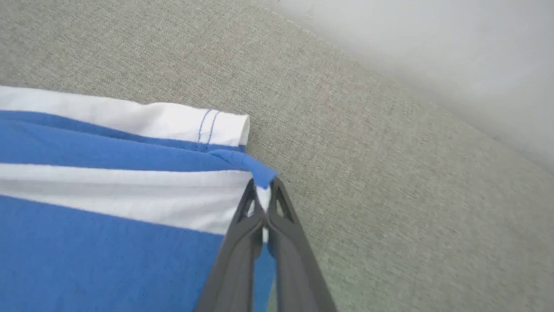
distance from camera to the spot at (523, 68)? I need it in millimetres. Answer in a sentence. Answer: The spot at (523, 68) appears at a camera distance of 203 millimetres.
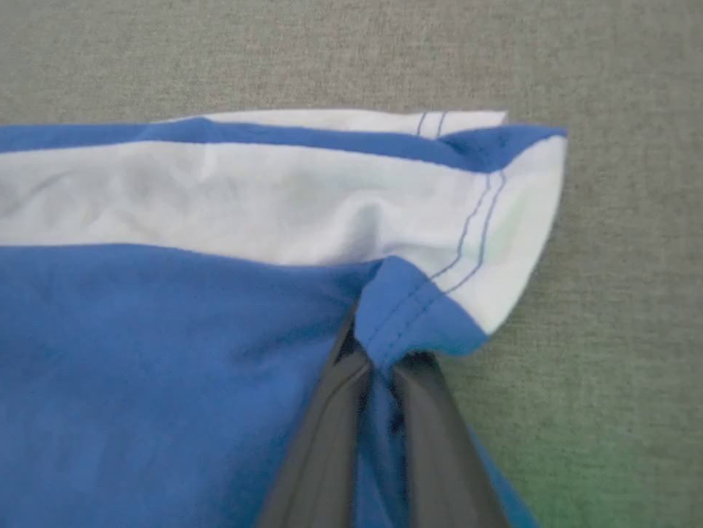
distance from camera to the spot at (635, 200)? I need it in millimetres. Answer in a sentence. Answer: The spot at (635, 200) appears at a camera distance of 94 millimetres.
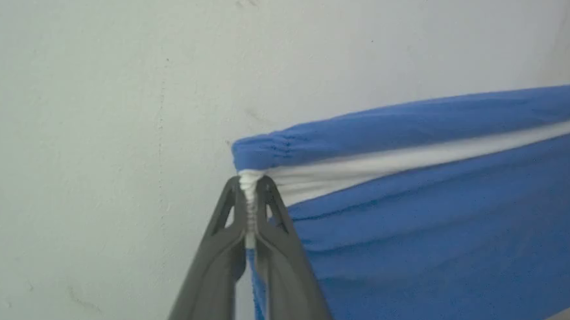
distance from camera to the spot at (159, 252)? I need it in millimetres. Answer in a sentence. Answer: The spot at (159, 252) appears at a camera distance of 229 millimetres.
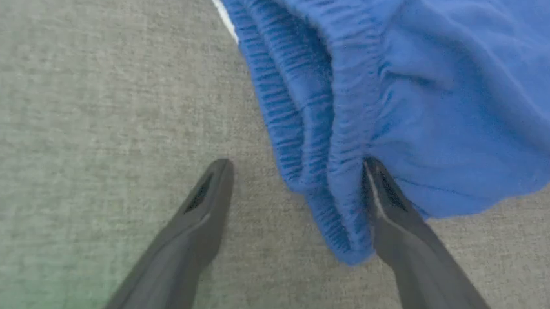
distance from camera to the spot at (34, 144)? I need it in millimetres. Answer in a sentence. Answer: The spot at (34, 144) appears at a camera distance of 89 millimetres.
